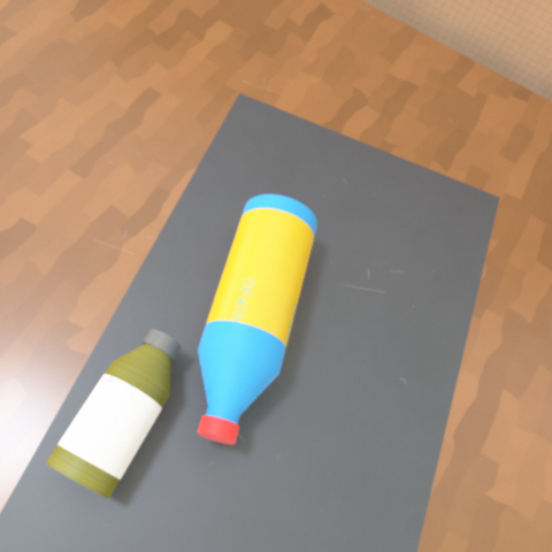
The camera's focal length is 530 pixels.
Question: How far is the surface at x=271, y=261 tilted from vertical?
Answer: 85 deg

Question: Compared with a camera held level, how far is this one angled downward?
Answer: 64 deg

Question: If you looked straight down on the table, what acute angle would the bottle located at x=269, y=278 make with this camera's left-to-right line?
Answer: 76 deg

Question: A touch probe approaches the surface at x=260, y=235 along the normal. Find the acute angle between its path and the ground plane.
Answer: 68 deg

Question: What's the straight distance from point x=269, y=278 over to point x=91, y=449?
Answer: 185 mm

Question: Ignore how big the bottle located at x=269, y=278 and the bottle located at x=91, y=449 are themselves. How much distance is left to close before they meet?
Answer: 15 mm

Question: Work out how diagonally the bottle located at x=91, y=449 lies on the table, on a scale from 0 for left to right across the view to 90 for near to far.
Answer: 64 deg

